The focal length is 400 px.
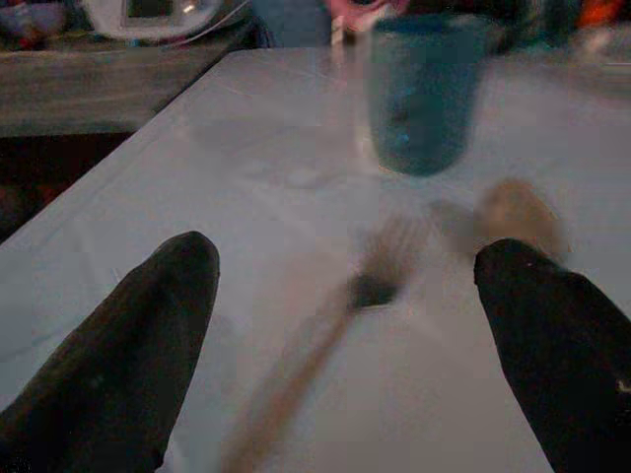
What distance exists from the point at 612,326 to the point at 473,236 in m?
0.151

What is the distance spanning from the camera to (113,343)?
0.197ft

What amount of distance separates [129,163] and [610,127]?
392mm

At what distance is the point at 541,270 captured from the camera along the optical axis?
3.07 inches

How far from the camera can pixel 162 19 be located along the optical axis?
2.352 feet

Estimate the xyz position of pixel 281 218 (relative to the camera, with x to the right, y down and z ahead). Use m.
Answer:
(-0.020, -0.007, 0.237)

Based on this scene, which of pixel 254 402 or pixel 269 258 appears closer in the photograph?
pixel 254 402

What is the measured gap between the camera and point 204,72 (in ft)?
1.911

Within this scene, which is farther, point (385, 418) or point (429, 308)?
point (429, 308)

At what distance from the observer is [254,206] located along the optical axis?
0.250m

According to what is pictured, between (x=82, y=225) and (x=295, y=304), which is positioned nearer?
(x=295, y=304)

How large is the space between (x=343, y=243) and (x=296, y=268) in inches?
1.19

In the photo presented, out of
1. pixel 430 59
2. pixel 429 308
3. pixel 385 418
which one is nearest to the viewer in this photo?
pixel 385 418

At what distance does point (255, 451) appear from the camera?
0.411ft

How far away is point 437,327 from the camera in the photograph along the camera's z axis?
0.160 meters

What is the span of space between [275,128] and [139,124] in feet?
0.581

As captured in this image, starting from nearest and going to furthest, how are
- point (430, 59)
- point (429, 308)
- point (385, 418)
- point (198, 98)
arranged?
point (385, 418)
point (429, 308)
point (430, 59)
point (198, 98)

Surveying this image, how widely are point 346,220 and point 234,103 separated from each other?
26.3cm

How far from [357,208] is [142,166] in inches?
7.18

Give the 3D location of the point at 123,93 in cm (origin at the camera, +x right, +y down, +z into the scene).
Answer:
(-23.8, -17.0, 49.5)

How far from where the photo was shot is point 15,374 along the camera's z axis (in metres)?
0.156

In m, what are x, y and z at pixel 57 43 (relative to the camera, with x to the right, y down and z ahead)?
(-0.535, -0.387, 0.829)

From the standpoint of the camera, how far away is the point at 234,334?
167 millimetres
